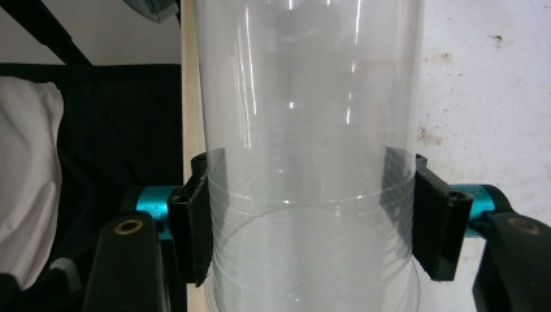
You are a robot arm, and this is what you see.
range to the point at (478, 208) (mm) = 66
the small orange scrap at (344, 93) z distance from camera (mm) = not in the image
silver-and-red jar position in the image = can't see any silver-and-red jar
